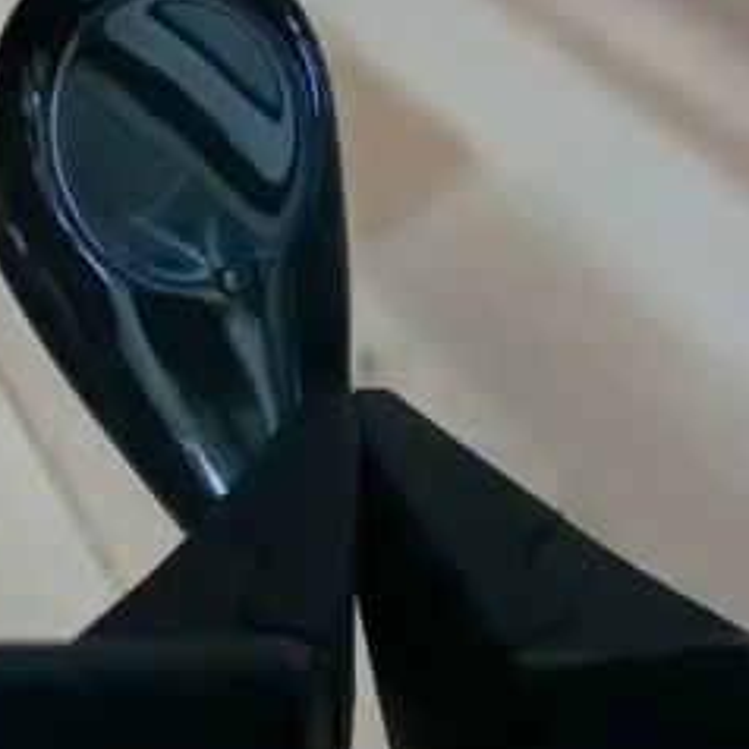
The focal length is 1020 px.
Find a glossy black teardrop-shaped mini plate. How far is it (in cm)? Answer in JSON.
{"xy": [162, 127], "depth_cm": 12.8}
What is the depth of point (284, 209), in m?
0.125
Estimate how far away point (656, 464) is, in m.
0.205
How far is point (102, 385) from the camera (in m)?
0.129
